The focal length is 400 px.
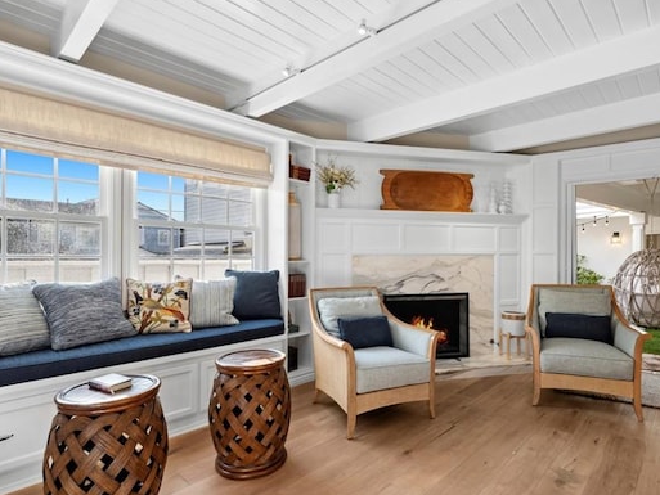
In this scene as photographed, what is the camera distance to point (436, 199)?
4446 millimetres

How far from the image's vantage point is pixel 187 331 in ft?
9.47

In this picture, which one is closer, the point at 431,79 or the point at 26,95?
the point at 26,95

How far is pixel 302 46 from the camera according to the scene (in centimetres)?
269

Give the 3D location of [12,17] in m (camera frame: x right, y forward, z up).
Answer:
(-1.83, 2.44, 1.33)

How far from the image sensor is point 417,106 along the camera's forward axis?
11.9 ft

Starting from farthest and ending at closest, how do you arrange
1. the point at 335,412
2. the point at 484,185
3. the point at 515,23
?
the point at 484,185 → the point at 335,412 → the point at 515,23

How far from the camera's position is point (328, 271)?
3962mm

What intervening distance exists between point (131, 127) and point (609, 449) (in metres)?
3.75

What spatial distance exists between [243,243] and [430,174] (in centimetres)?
217

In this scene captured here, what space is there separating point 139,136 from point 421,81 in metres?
2.17

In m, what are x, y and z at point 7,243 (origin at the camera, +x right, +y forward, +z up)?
(-2.02, 2.61, 0.02)

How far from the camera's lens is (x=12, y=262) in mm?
2616

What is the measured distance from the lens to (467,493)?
1.95 m

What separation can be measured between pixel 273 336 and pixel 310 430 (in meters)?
0.86

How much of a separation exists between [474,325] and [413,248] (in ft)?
3.56

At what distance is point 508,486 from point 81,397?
2.08 meters

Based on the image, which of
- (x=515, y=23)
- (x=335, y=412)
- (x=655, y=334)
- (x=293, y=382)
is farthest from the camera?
(x=655, y=334)

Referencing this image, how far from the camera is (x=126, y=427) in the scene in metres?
1.72

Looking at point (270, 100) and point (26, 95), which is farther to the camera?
point (270, 100)

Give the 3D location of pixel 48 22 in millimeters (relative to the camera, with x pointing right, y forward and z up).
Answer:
(-1654, 2473, 1323)

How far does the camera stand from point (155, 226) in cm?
324

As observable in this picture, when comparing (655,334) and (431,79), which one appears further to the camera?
(655,334)
